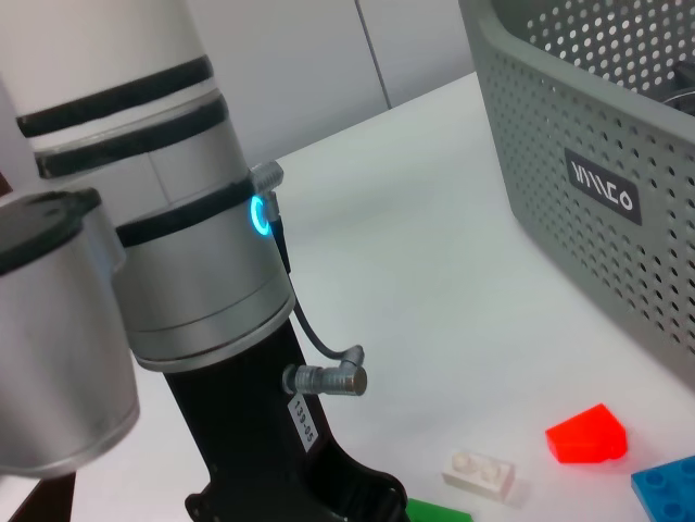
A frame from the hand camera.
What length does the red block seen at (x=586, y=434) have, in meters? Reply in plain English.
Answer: Measured along its longest side, the red block seen at (x=586, y=434) is about 0.034 m.
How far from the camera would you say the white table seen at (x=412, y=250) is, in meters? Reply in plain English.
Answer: Seen from the camera, the white table seen at (x=412, y=250) lies at a depth of 0.484 m.
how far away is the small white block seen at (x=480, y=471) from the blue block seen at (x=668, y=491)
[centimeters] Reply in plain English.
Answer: The vector from the blue block seen at (x=668, y=491) to the small white block seen at (x=480, y=471) has a length of 8.2 cm.
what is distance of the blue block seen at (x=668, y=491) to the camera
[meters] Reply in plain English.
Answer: The depth of the blue block seen at (x=668, y=491) is 0.280 m.
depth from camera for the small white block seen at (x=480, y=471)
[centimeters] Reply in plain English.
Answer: The estimated depth of the small white block seen at (x=480, y=471) from the camera is 32.0 cm.
